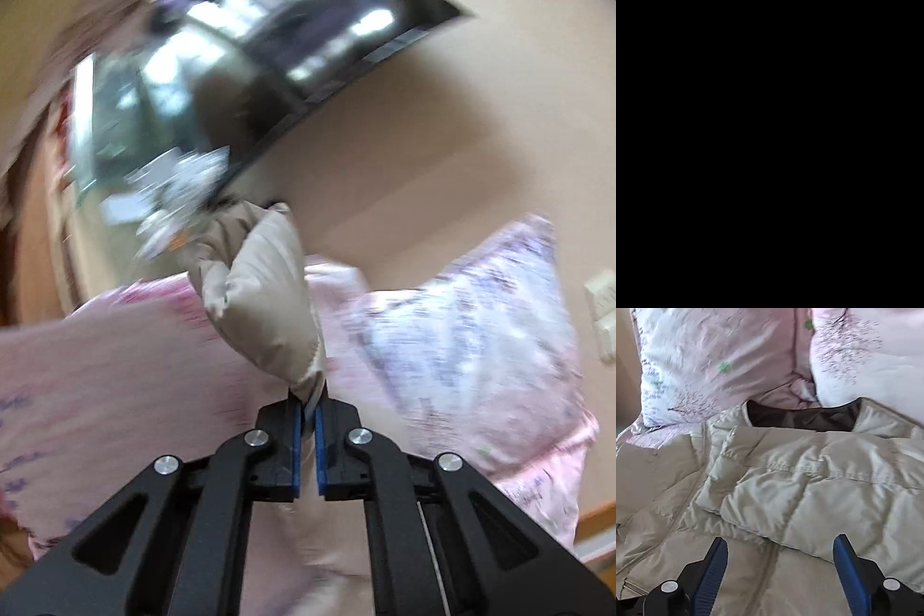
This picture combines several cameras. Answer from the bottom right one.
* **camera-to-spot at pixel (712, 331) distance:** 38cm
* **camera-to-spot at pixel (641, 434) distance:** 57cm
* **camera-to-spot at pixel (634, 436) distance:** 58cm
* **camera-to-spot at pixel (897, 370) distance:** 28cm
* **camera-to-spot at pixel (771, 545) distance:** 25cm
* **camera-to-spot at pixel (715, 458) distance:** 37cm
